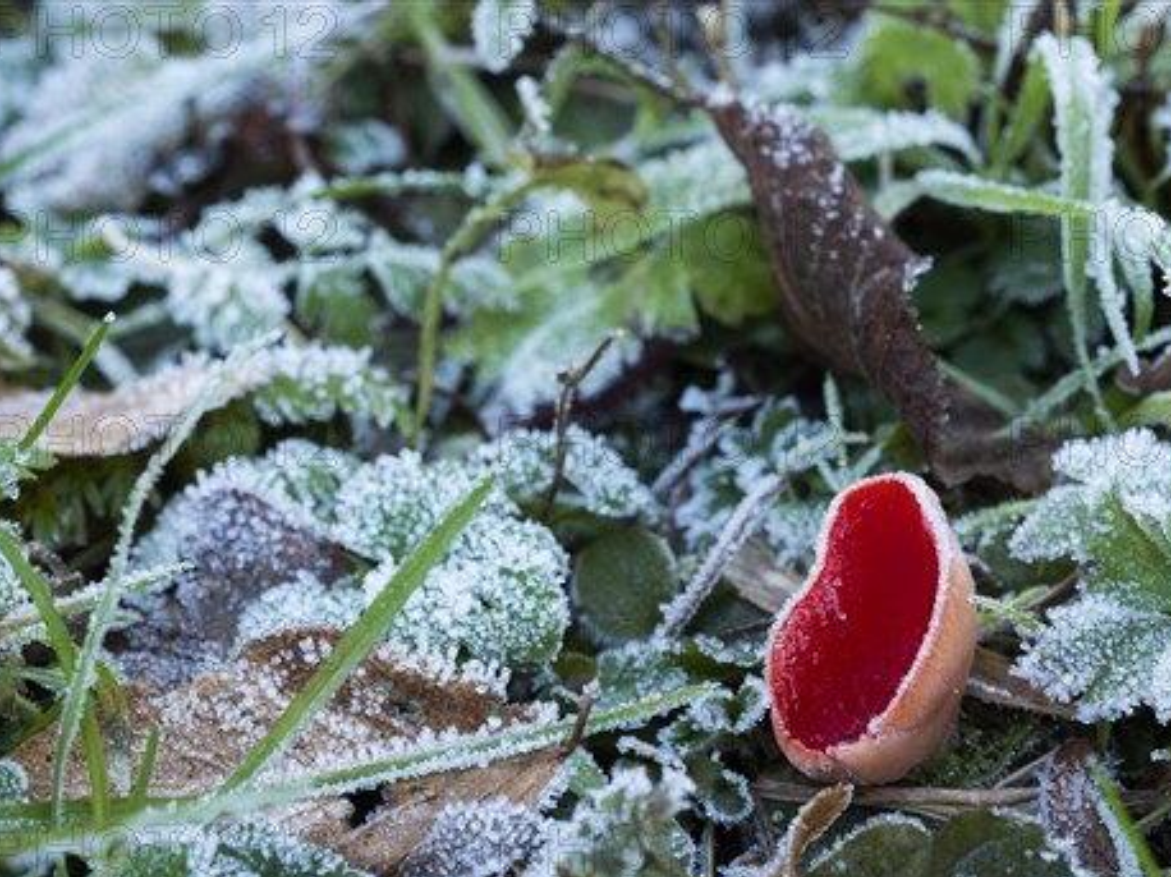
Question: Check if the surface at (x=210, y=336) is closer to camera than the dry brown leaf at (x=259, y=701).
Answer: no

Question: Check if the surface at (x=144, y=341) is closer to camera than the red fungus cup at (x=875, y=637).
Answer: no

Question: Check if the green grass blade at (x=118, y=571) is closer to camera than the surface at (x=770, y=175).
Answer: yes

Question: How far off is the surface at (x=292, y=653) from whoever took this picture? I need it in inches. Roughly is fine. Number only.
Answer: 11

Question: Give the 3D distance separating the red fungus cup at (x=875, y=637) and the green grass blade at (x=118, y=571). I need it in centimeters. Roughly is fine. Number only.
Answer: 8

